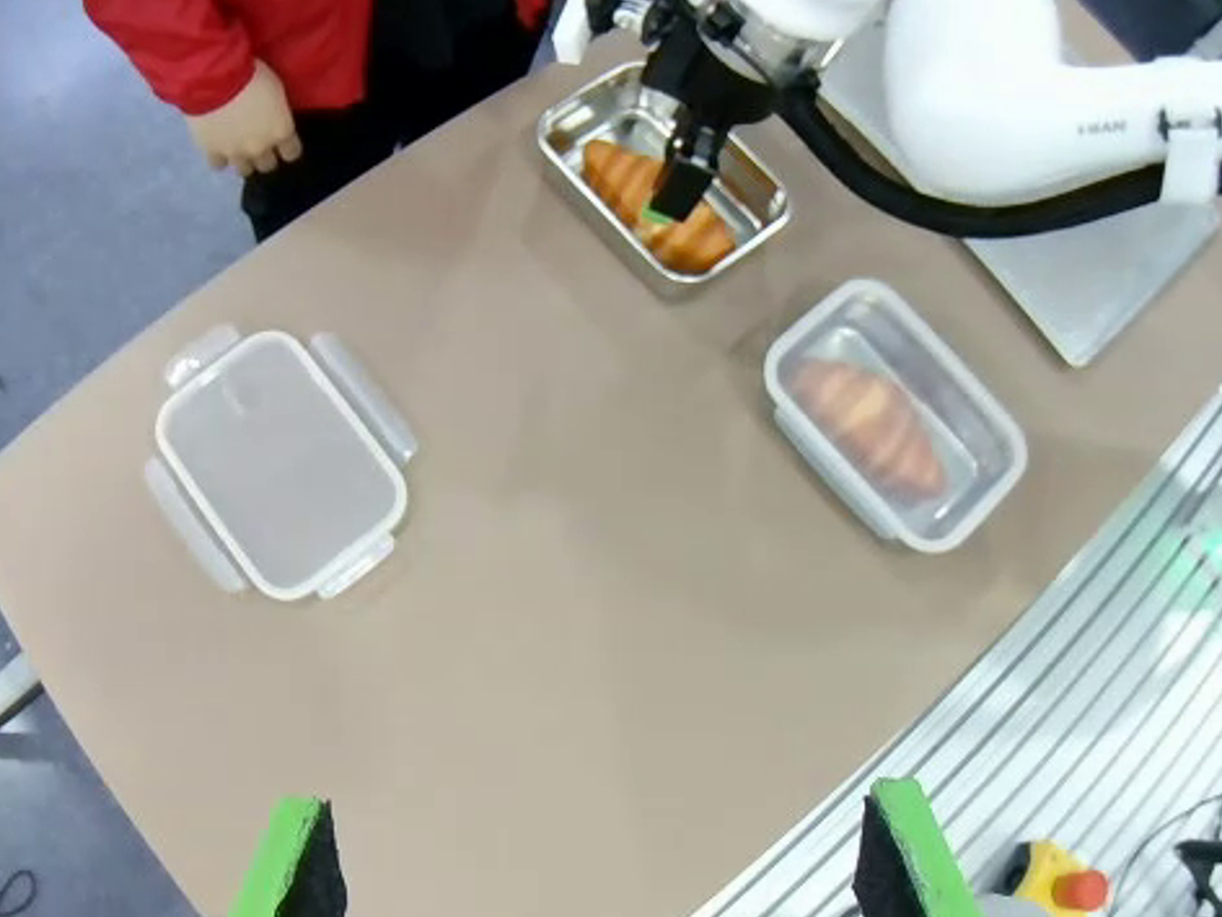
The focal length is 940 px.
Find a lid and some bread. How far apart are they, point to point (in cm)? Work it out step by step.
Lid: pixel (265, 441), depth ≈ 65.0 cm
Bread: pixel (868, 415), depth ≈ 66.4 cm
Gap across the image ≈ 44.0 cm
Depth gap = 66.4 - 65.0 = 1.4 cm
Distance = sqrt(gap across the image^2 + depth gap^2) = sqrt(44.0^2 + 1.4^2) = 44.0 cm
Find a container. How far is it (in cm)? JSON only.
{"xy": [863, 330], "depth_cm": 69.5}
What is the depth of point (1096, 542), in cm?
85.6
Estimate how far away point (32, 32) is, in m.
1.619
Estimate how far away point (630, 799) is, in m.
0.633
